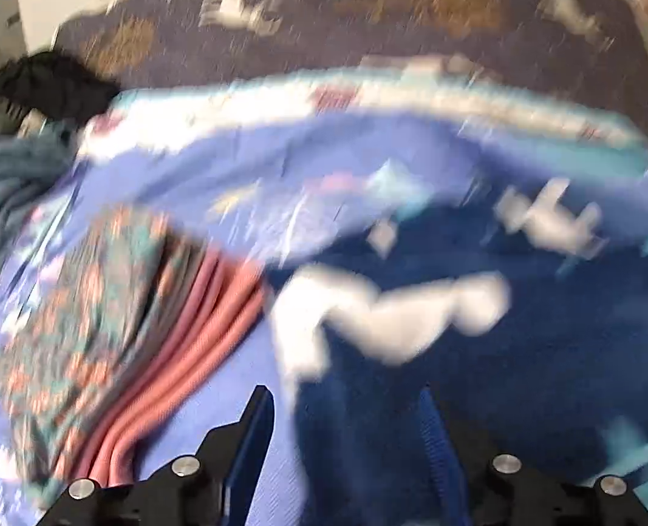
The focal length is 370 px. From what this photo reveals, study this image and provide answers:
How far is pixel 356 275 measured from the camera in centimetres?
20.5

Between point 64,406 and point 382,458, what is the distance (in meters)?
0.195

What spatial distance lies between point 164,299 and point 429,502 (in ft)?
0.577

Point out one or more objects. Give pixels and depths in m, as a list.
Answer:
- dark patterned blanket [353, 15]: 0.812 m

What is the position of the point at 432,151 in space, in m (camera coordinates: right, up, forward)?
(0.162, 0.173, 0.540)

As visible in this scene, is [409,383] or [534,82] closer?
[409,383]

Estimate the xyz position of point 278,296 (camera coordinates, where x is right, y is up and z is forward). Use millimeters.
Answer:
(-25, -18, 201)

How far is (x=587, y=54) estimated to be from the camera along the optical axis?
739mm

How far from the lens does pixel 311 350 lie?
16.8cm

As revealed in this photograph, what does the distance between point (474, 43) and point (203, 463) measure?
3.290 ft

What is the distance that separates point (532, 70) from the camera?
2.464 feet

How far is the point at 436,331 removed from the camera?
163mm

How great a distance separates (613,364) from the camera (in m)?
0.125

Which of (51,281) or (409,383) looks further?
(51,281)

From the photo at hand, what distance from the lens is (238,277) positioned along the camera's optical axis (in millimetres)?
234

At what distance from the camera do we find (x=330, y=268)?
21.0cm

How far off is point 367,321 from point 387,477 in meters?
0.074

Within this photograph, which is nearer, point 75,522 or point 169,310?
point 75,522
